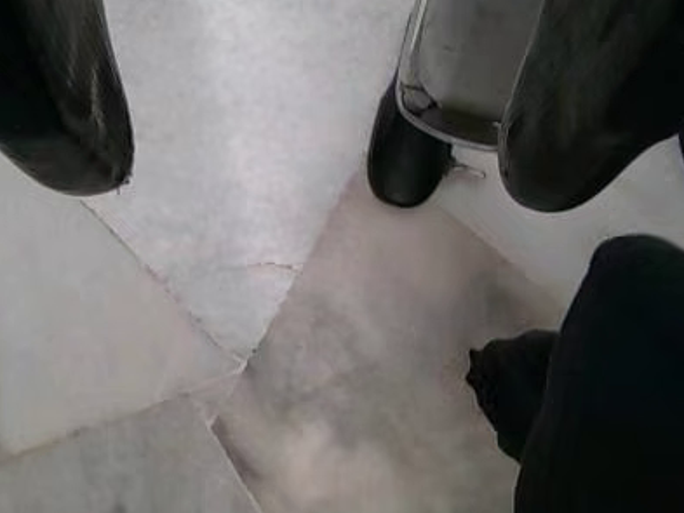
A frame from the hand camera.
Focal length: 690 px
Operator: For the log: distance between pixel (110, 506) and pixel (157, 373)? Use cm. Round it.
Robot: 13 cm.
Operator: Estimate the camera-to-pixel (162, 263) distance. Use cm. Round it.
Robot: 62 cm.
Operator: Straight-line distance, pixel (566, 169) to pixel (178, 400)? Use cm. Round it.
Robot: 57 cm.
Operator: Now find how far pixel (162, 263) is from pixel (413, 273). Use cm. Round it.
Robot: 22 cm.
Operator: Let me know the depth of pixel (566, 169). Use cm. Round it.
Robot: 9 cm.
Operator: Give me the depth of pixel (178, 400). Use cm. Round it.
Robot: 62 cm.
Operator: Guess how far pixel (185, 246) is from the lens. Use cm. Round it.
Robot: 62 cm.
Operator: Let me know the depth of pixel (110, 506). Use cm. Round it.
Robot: 62 cm.
